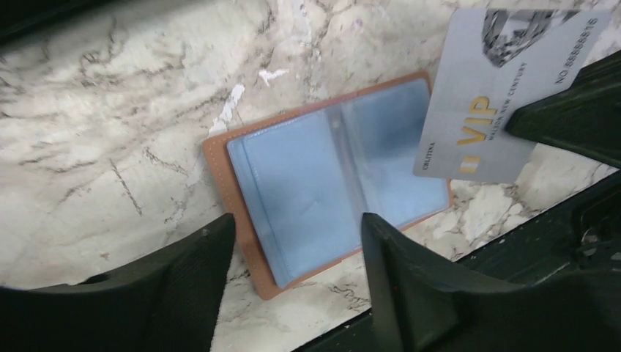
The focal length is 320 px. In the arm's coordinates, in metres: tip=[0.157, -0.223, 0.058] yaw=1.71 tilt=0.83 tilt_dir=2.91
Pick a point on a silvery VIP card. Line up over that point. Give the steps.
Silvery VIP card: at (516, 50)
Where the gripper would land: (271, 202)
Gap right in the image ≈ 0.074 m
Gap up in the image ≈ 0.071 m
Image right, in the arm's axes = (cos(yaw), sin(yaw)) = (cos(1.71), sin(1.71)) = (-0.139, 0.990)
Image up, in the arm's axes = (-sin(yaw), cos(yaw)) = (-0.990, -0.139)
Move = gap right × image right + gap up × image up = 0.074 × (-0.139, 0.990) + 0.071 × (-0.990, -0.139) = (-0.081, 0.063) m
Goal = tip + move = (0.157, -0.223) + (-0.081, 0.063) = (0.076, -0.160) m
Length of the move = √((-0.081)² + 0.063²) = 0.103 m
Lined up before the move (within 0.02 m)? 0.103 ≥ 0.02, so no
